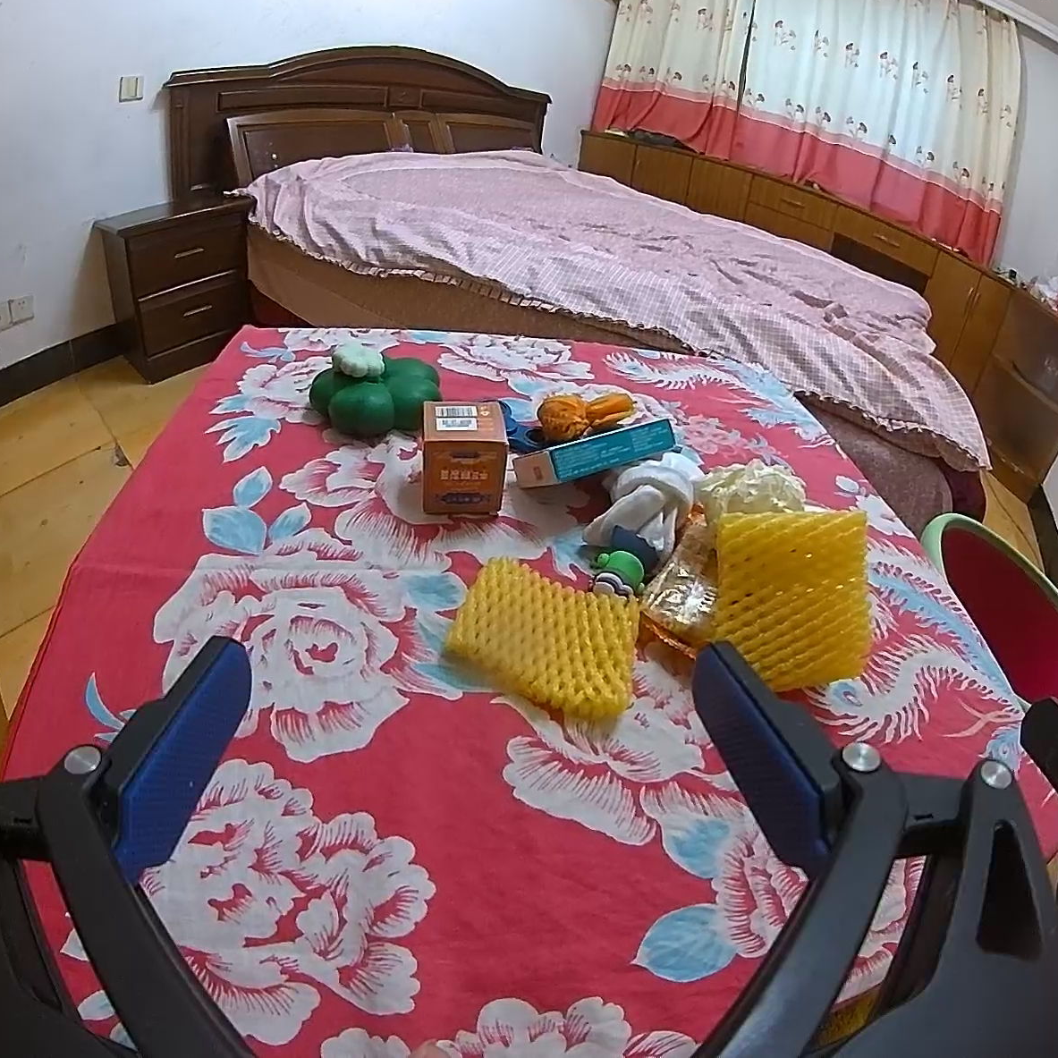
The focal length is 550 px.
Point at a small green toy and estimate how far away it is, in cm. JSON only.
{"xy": [619, 564], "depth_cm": 26.4}
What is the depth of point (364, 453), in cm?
35.1
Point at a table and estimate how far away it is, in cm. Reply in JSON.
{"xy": [338, 790], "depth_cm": 18.2}
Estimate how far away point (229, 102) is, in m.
1.428
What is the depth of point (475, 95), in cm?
218.5
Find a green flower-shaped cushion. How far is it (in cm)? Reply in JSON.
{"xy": [374, 395], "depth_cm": 35.9}
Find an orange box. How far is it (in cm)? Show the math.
Position in the image: (464, 458)
Edge pixels: (465, 402), (465, 516)
Span in pixels = 516 - 402 = 114 px
True span: about 6.3 cm
Depth = focal length * true span / span in pixels = 550 * 6.3 / 114 = 30.4 cm
